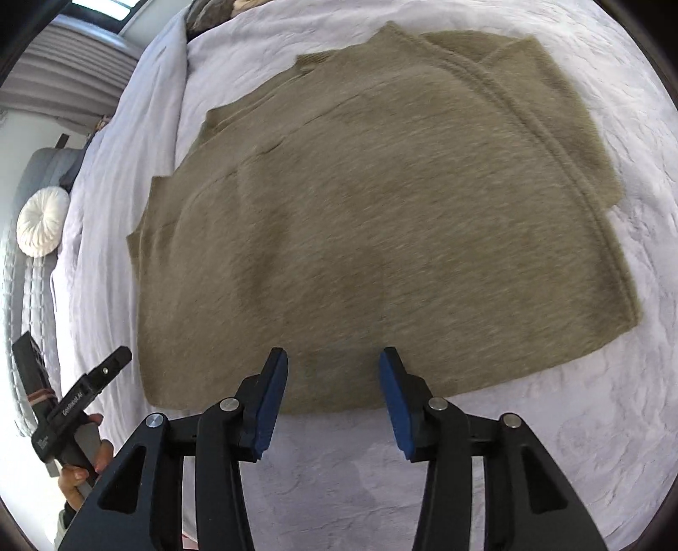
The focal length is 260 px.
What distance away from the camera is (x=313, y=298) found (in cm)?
14.1

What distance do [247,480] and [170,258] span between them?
0.209 meters

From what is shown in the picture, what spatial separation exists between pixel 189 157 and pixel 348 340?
0.246 metres

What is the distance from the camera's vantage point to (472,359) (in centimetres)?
10.8

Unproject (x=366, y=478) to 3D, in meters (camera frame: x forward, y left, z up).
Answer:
(0.125, -0.019, -0.114)

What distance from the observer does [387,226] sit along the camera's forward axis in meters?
0.131

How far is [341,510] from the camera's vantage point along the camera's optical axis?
128 mm

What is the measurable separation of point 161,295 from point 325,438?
19.4cm

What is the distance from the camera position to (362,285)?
132mm

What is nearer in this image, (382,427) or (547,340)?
(547,340)

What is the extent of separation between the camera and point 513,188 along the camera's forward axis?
0.105 m

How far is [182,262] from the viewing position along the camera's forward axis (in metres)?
0.198

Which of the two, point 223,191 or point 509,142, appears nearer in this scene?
point 509,142

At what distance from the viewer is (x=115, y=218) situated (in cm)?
32.5

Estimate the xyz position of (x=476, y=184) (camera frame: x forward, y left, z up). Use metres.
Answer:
(0.114, -0.073, 0.054)

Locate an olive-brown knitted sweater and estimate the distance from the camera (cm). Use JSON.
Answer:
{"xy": [381, 220], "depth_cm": 13.3}

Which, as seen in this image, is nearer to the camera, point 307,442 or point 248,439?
point 248,439

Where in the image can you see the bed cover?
(551, 444)

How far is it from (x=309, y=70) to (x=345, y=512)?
34.2 cm
